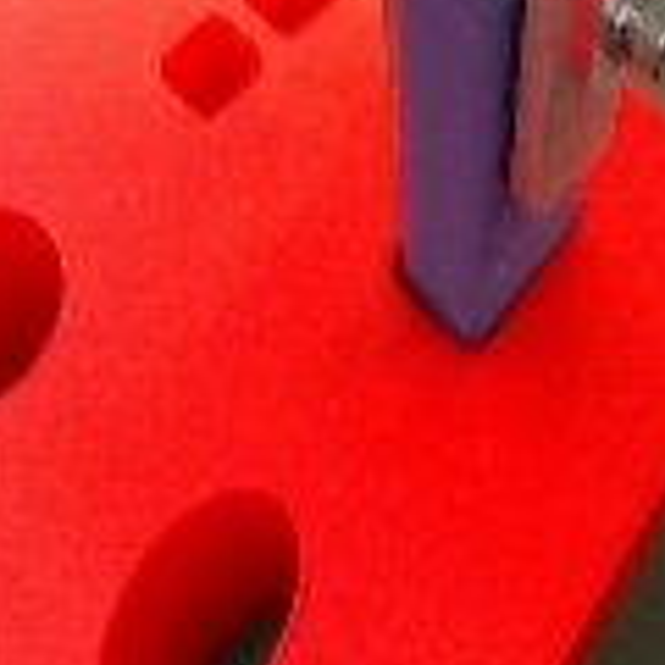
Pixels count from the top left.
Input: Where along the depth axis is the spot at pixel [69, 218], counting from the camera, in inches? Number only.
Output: 7.3
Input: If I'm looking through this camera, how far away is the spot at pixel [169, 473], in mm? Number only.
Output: 161
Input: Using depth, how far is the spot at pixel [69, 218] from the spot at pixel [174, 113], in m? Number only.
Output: 0.028
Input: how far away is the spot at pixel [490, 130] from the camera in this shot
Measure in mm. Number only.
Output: 131
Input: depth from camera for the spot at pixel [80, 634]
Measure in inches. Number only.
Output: 6.0
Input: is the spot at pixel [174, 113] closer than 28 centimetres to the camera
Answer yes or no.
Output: yes
